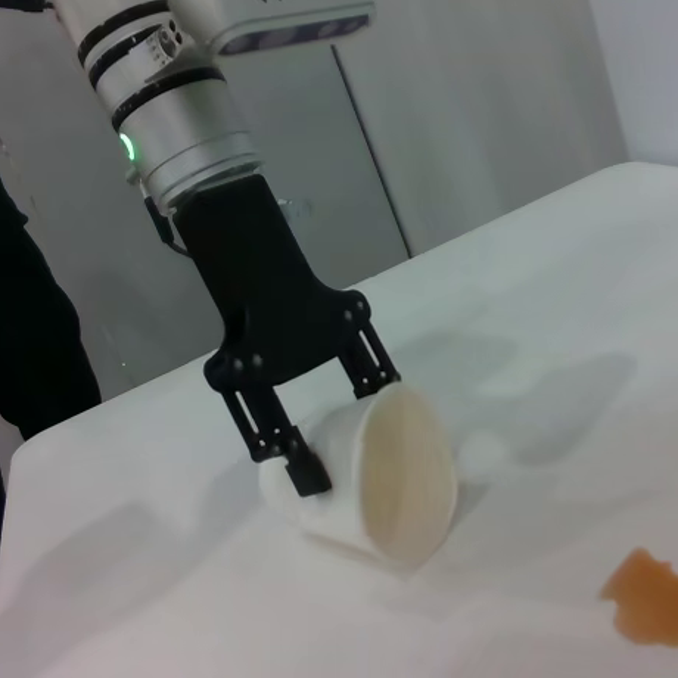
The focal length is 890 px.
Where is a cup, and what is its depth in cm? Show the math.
Position in the image: (398, 478)
Opposite edges: (320, 419), (433, 554)
Size in pixels = √((433 − 320)² + (554 − 419)²) = 176 px
Real size ≈ 8.1 cm
Distance = focal length × real size / size in pixels = 890 × 8.1 / 176 = 41.0 cm
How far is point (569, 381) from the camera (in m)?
0.51
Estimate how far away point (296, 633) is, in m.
0.39
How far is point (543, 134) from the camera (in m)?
1.27
